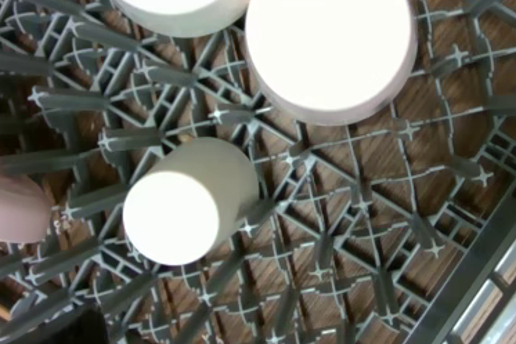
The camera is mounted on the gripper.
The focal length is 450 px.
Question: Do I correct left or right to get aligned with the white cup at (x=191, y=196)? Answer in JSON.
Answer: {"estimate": "left"}

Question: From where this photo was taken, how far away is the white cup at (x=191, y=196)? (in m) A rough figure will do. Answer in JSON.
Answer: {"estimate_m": 0.26}

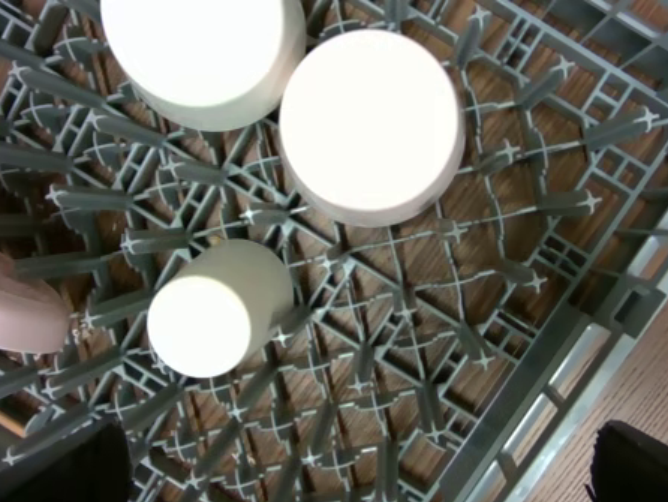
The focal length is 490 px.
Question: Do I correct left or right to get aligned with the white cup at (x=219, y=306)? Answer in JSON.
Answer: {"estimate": "left"}

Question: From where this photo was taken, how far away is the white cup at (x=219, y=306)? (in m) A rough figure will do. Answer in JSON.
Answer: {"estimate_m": 0.26}

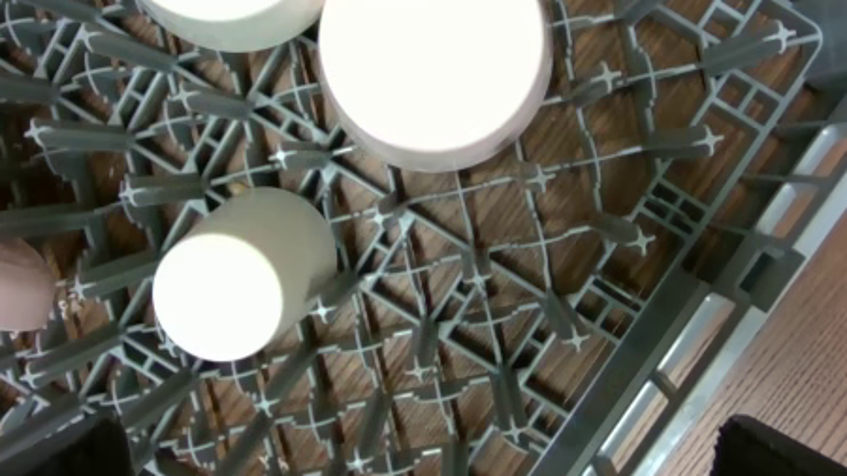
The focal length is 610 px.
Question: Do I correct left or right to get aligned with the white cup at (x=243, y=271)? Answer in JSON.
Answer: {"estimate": "left"}

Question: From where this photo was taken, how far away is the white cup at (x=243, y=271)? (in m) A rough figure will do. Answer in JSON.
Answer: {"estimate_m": 0.26}

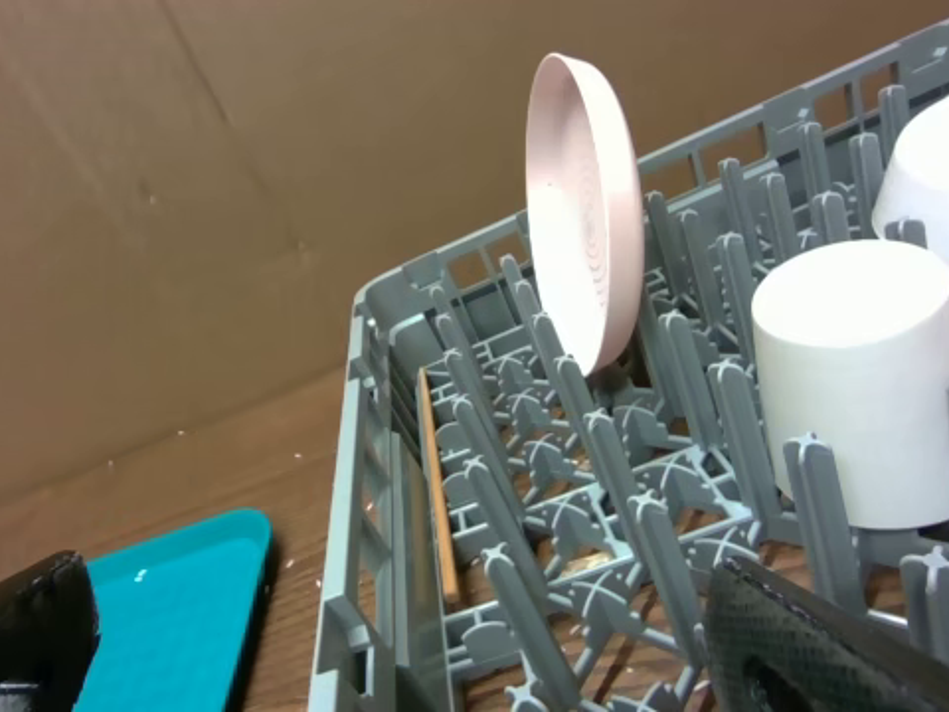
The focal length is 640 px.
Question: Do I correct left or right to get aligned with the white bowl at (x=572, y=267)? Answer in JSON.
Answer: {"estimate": "right"}

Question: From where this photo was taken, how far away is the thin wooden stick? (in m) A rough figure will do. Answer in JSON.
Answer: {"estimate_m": 0.50}

